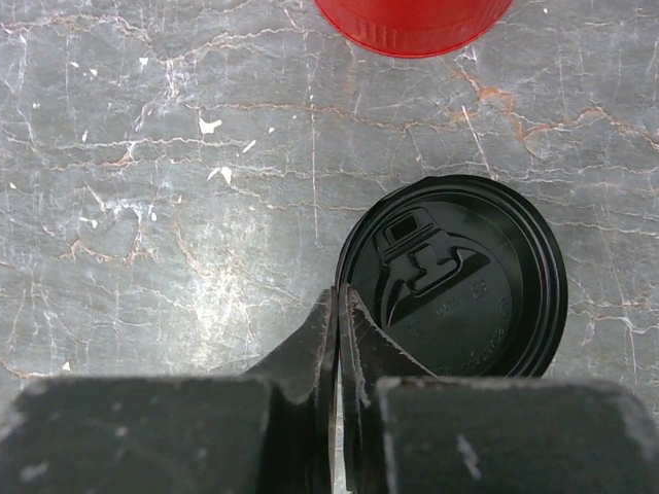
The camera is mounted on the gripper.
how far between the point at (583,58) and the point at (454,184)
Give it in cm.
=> approx 9.9 centimetres
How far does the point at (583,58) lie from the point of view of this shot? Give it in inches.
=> 7.8 inches.
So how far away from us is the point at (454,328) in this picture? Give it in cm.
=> Somewhere near 17.0 centimetres.
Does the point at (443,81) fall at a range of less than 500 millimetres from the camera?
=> Yes
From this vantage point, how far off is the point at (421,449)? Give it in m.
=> Somewhere near 0.031 metres.
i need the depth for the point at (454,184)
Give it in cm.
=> The depth is 16.6 centimetres.
